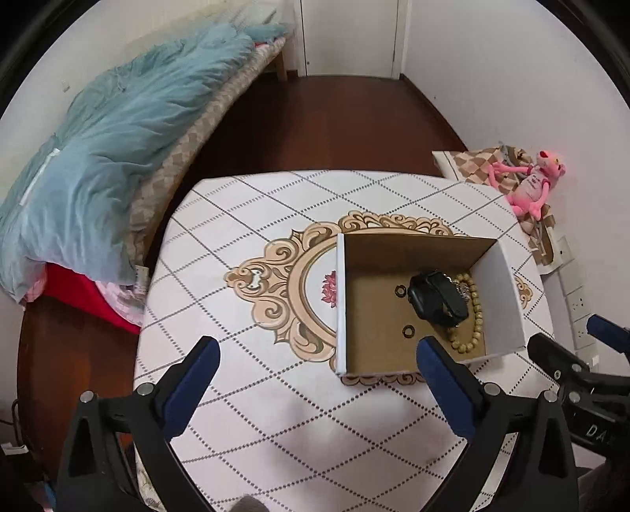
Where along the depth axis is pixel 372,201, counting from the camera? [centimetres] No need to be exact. approximately 32 centimetres
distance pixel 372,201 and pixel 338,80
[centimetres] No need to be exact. approximately 200 centimetres
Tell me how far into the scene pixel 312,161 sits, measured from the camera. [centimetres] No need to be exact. approximately 103 centimetres
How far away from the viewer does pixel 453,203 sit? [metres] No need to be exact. approximately 0.32 metres
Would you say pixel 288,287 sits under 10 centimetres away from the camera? no
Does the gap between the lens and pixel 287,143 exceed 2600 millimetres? no
